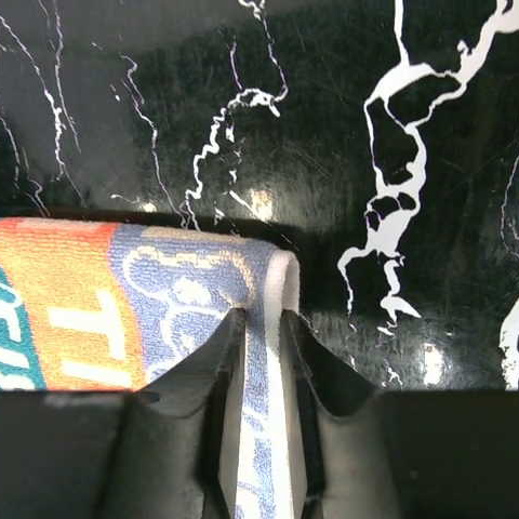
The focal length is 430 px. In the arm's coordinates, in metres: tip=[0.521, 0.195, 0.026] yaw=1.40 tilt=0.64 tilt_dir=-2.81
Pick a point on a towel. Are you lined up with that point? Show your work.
Towel: at (32, 303)
Going straight down, the gripper lands at: (262, 319)
Gap right in the image: about -0.108 m
Gap up in the image: about -0.009 m, ignoring height (the point only appears above the landing spot because of the viewpoint)
Image right, in the arm's axes = (cos(yaw), sin(yaw)) = (cos(1.40), sin(1.40)) = (0.170, 0.985)
Image up, in the arm's axes = (-sin(yaw), cos(yaw)) = (-0.985, 0.170)
Move = gap right * image right + gap up * image up = -0.108 * (0.170, 0.985) + (-0.009) * (-0.985, 0.170) = (-0.009, -0.108) m
Target = tip + move = (0.521, 0.195) + (-0.009, -0.108) = (0.512, 0.087) m
Distance to move = sqrt((-0.009)^2 + (-0.108)^2) = 0.108 m
Lined up (within 0.02 m)? 0.108 >= 0.02, so no
